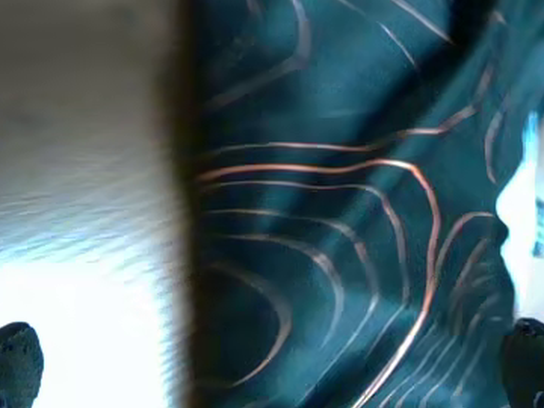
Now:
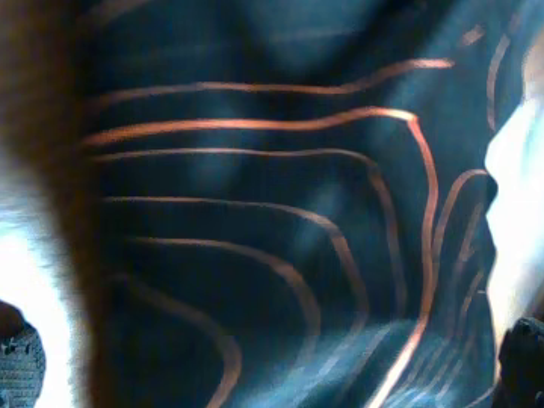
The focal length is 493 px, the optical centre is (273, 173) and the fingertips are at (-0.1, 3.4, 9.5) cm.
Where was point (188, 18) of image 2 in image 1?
[265, 105]
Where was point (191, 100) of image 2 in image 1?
[264, 152]
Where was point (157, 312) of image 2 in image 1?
[238, 281]
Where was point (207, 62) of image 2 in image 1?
[276, 130]
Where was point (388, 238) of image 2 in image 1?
[398, 249]
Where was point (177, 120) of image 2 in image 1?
[255, 164]
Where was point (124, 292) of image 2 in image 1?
[217, 271]
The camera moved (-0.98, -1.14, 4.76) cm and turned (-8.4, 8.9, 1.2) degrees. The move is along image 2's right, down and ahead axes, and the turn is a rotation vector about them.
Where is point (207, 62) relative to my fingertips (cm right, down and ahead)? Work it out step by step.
In image 1: (276, 130)
Lens distortion: small
With the camera's turn undone = (276, 130) rotated by (8.4, -8.9, -1.2) degrees = (196, 55)
Parallax in x = 196 − 207 = -11 px
Pixels from centre = 196 − 273 = -77 px
Depth = (focal length × move right − pixels from centre × move ahead) / parallax = (493 × (-0.98) − (-77) × 4.76) / (-11) = (-483.14 − (-366.52)) / (-11) = -116.62 / (-11) = 10.6 cm
Right of the camera = (x − centre x) × depth / focal length = (207 − 273) × 10.6 / 493 = -1.4 cm
Down from the camera = (y − centre y) × depth / focal length = (62 − 173) × 10.6 / 493 = -2.4 cm
From the fingertips = (right, down, depth) − fingertips = (-1.4, -2.4, 10.6) − (-0.1, 3.4, 9.5) = (-1.3, -5.8, 1.1) cm
Is that point where the fingertips would close? no
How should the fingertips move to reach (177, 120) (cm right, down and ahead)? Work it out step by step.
In image 1: (255, 164)
Lens distortion: small, but the point shifts too little to triangulate reliably
Estimated depth ≈ 9.7 cm
Right of the camera = (x − centre x) × depth / focal length = (177 − 273) × 9.7 / 493 = -1.9 cm
Down from the camera = (y − centre y) × depth / focal length = (120 − 173) × 9.7 / 493 = -1.0 cm
From the fingertips = (right, down, depth) − fingertips = (-1.9, -1.0, 9.7) − (-0.1, 3.4, 9.5) = (-1.8, -4.4, 0.2) cm
Is that point where the fingertips would close? no
